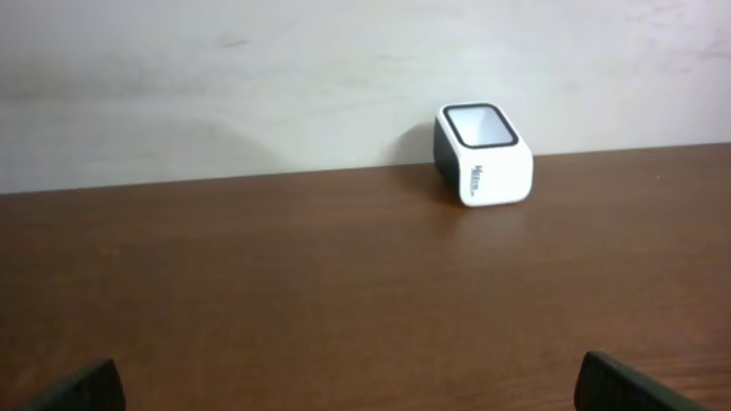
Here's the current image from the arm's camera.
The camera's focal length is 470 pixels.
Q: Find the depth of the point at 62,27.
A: 51.4 cm.
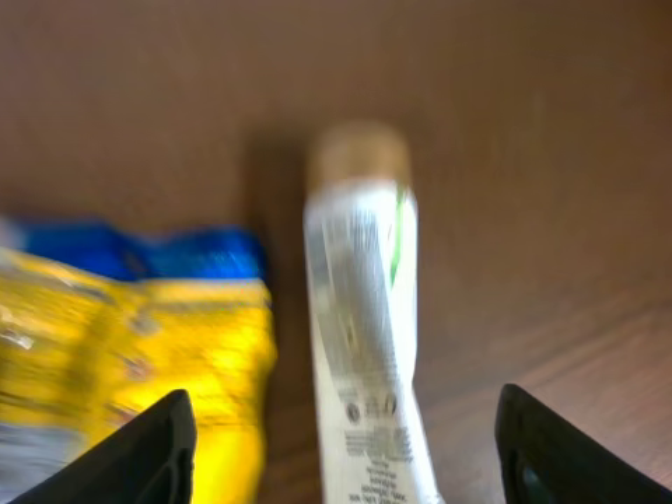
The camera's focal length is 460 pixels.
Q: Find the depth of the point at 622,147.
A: 30.0 cm.
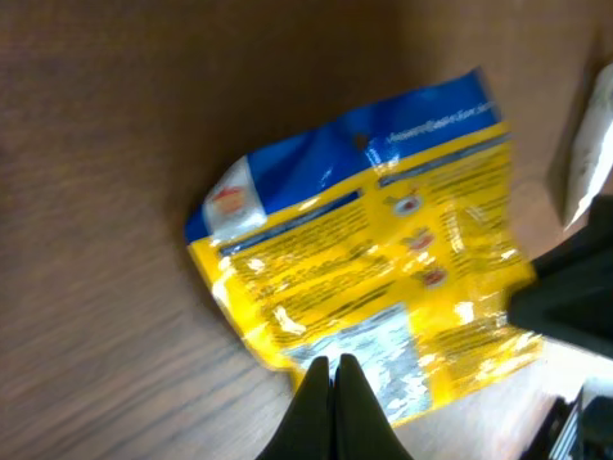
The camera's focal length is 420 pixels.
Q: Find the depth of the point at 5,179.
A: 12.1 cm.
